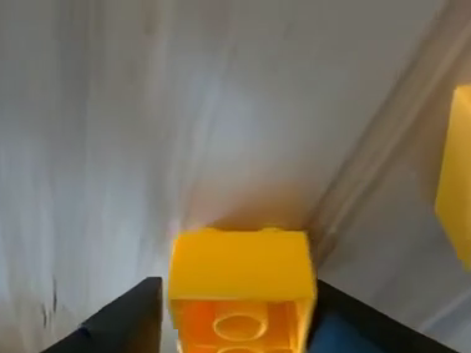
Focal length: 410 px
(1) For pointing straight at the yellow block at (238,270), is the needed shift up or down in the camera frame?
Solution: Up.
